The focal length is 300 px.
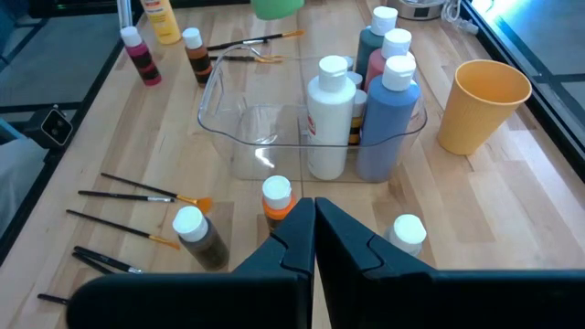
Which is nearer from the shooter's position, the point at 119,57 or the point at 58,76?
the point at 119,57

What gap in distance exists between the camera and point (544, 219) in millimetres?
347

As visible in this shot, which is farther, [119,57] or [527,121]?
[119,57]

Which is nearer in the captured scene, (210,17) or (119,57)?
(119,57)

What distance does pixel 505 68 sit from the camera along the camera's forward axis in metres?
0.357

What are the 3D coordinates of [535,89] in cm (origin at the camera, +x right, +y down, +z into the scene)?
(37.9, -11.5, 45.2)

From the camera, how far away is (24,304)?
32.1 centimetres

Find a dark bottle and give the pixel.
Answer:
(379, 100)

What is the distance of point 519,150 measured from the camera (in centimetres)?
41.0

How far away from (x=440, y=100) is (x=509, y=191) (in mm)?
178

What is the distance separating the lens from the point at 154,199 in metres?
0.391

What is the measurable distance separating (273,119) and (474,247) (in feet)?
1.054

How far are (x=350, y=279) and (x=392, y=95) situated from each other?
9.70 inches

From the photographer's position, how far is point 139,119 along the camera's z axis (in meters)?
0.488

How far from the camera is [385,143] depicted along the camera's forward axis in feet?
1.030

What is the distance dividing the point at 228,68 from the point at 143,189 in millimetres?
279

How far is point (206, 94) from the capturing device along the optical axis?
36.0 centimetres

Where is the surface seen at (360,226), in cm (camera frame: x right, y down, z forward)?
(1.9, 1.7, 8.0)
